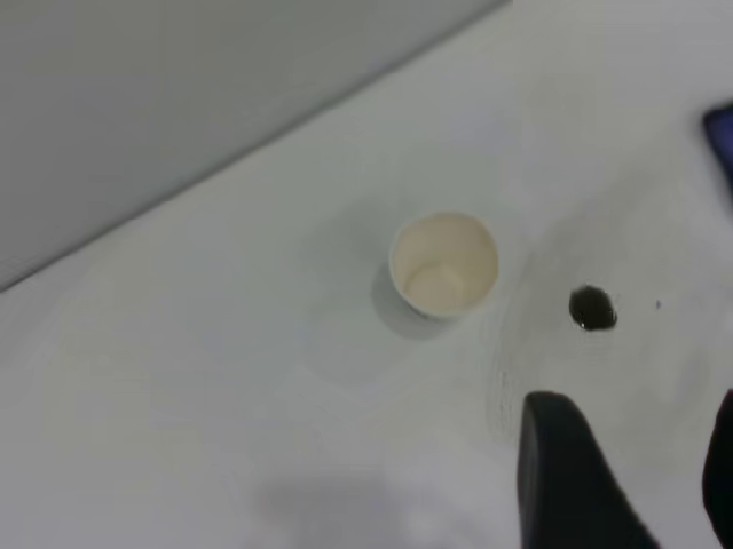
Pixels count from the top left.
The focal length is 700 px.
Query: Compare the surface at (664, 73) with the surface at (297, 482): which one is closer to the camera?
Result: surface at (297, 482)
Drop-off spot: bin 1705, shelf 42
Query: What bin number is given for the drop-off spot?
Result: Bin 1705.
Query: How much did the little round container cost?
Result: The photo can't show its price.
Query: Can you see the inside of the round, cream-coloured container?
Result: Yes, you can.
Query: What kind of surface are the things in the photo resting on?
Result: They are on a plain, pale surface with some faint marks on it.
